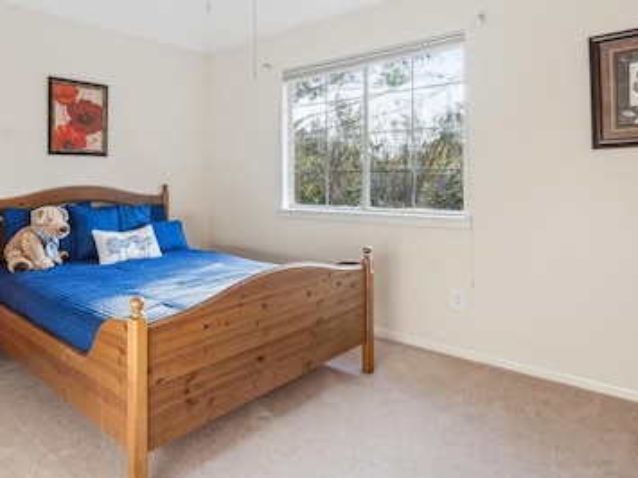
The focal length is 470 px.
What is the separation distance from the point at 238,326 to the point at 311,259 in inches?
73.1

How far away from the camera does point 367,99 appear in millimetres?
3586

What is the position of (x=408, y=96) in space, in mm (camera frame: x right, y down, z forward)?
(609, -1021, 3387)

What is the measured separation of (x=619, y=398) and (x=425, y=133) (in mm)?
1820

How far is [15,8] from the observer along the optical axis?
2.92 m

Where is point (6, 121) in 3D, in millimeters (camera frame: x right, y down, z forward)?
(-2207, -828, 2958)

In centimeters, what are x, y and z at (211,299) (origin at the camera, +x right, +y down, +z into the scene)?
(-45, 24, 191)

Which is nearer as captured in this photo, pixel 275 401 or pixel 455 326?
pixel 275 401

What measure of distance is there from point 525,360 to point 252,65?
3040 millimetres

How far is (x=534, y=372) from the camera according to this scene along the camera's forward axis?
3037mm

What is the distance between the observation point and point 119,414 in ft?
5.60

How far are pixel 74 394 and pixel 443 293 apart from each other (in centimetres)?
230

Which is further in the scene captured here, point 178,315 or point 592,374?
point 592,374

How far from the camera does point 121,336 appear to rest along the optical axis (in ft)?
5.46

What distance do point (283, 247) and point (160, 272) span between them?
56.5 inches

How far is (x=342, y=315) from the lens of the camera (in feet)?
8.98

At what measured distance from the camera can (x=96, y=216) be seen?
323 centimetres

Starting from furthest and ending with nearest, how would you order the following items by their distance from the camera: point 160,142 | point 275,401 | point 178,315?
1. point 160,142
2. point 275,401
3. point 178,315

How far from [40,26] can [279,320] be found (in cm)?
280

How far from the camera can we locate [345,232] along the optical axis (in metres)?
3.68

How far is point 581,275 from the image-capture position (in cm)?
287

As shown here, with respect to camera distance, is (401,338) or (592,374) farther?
(401,338)

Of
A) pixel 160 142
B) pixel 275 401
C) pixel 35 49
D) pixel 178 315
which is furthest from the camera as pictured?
pixel 160 142
